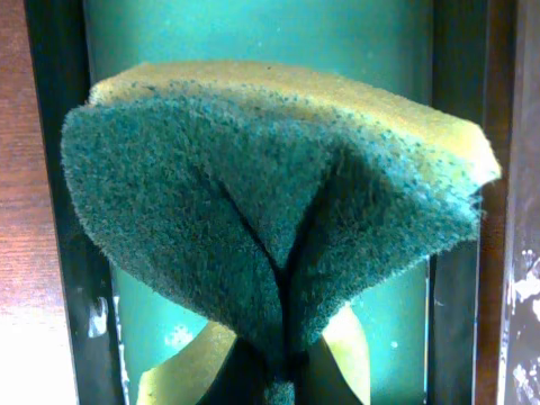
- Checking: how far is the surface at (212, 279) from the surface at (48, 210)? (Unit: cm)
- Approx. 16.6 cm
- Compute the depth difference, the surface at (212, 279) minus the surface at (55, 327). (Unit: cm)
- Approx. -13.3 cm
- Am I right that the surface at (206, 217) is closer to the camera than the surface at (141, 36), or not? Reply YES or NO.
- YES
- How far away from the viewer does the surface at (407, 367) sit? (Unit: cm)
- Approx. 20.8 cm
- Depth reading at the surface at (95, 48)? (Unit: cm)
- Approx. 18.4 cm
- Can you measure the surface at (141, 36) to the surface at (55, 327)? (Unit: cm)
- Approx. 16.3 cm
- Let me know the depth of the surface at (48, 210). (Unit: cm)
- Approx. 19.8 cm
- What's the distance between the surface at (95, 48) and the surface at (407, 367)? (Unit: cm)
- Approx. 24.1 cm
